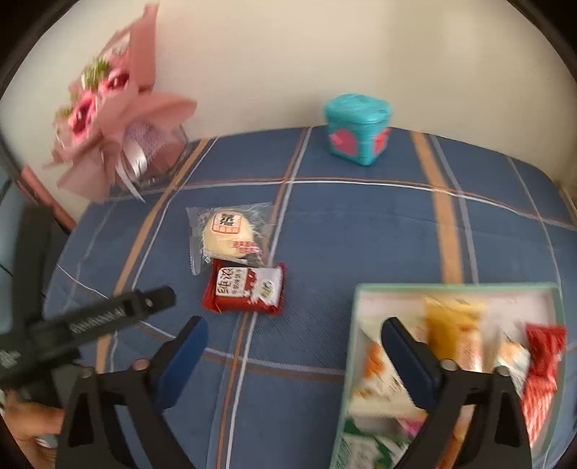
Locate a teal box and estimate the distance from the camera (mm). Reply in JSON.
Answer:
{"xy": [357, 128], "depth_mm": 239}

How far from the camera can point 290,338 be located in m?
0.195

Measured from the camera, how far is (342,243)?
23.3cm

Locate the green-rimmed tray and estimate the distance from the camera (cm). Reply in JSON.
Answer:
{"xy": [355, 325], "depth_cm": 16.5}

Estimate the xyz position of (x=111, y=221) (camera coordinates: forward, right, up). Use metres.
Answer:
(0.348, -0.378, 0.068)

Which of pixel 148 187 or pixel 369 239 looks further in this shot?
pixel 148 187

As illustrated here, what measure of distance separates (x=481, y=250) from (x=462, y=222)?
44 millimetres

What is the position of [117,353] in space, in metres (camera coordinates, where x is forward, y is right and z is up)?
(0.207, -0.235, -0.133)

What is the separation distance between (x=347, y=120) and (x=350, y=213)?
0.402ft

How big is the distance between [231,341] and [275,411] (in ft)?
0.266

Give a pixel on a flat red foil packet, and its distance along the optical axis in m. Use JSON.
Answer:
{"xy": [245, 288], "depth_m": 0.203}

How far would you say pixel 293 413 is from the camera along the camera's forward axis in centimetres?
15.9

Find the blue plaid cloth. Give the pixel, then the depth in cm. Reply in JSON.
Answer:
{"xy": [361, 235], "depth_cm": 23.4}

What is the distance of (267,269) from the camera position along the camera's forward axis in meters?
0.210

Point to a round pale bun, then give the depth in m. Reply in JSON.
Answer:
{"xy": [229, 236], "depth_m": 0.218}

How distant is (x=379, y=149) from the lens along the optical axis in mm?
282

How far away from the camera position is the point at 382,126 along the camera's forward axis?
0.797ft

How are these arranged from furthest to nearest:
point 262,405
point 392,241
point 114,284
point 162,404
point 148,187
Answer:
point 148,187 > point 114,284 > point 392,241 > point 262,405 > point 162,404

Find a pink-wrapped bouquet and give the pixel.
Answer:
(115, 108)

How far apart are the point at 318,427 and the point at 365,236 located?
0.197 metres

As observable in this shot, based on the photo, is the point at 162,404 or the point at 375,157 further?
the point at 375,157

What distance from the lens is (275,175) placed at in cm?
30.4

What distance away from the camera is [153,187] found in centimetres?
36.7
